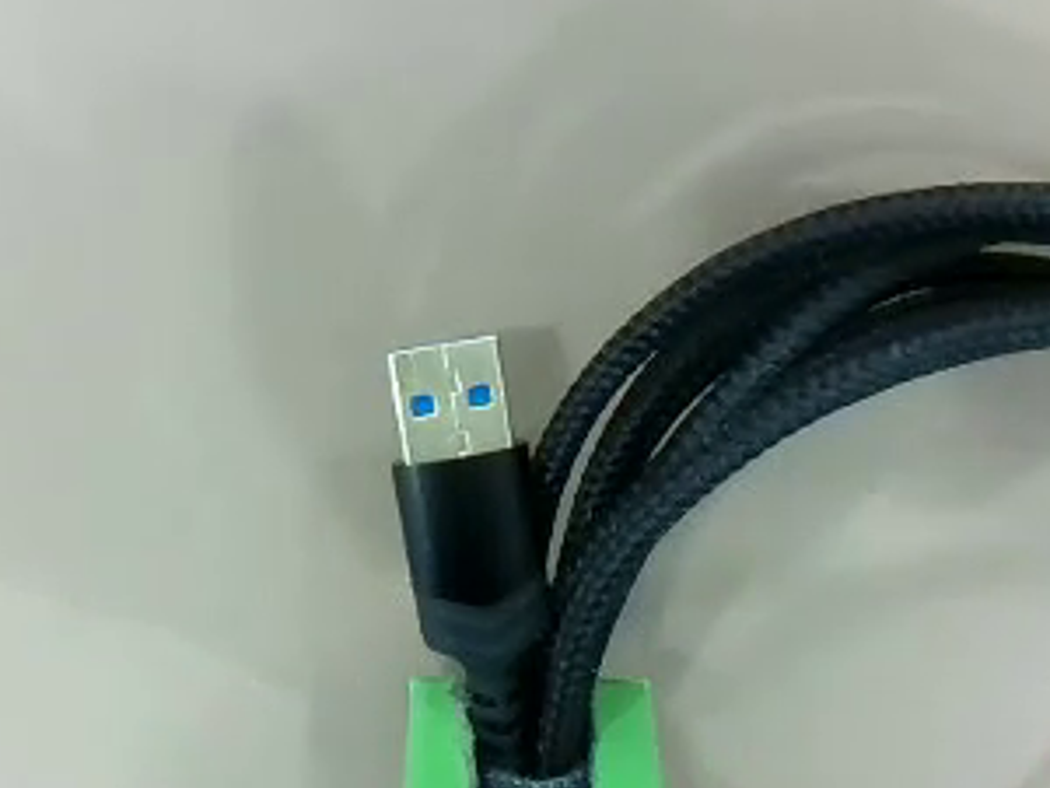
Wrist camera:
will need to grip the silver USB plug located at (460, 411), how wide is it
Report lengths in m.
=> 0.011 metres.
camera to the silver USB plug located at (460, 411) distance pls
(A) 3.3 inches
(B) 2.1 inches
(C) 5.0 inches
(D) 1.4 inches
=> (C) 5.0 inches
